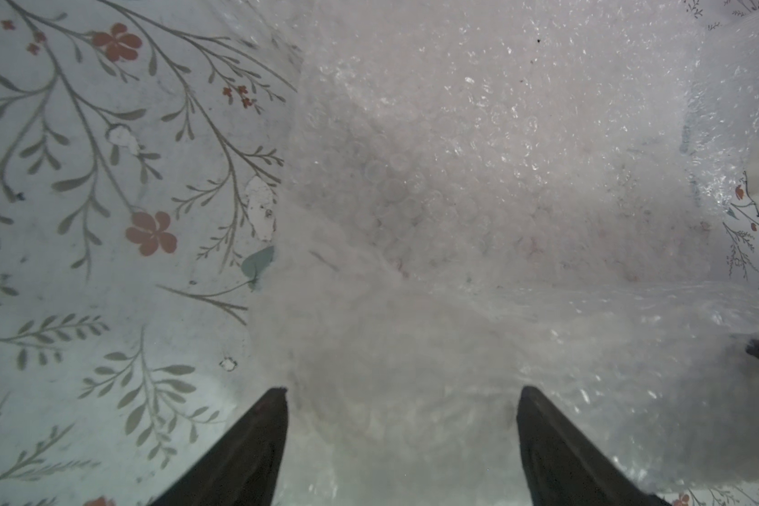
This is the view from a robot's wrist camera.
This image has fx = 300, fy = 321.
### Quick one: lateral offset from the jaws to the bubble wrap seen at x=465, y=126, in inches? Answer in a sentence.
The arm's lateral step to align the jaws with the bubble wrap seen at x=465, y=126 is 1.1 in right.

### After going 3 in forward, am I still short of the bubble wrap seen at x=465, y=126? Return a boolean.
true

